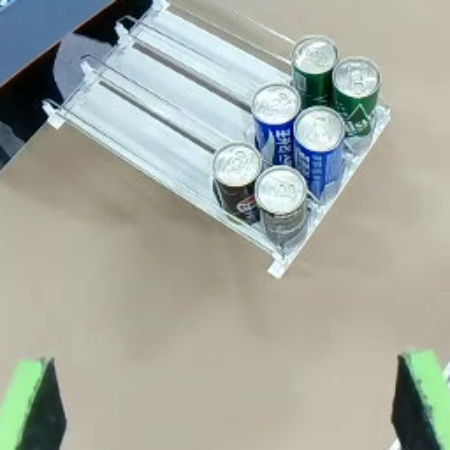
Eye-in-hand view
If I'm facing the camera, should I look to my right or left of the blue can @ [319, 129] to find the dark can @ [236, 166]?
right
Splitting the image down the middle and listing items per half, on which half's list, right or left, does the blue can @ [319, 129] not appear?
left
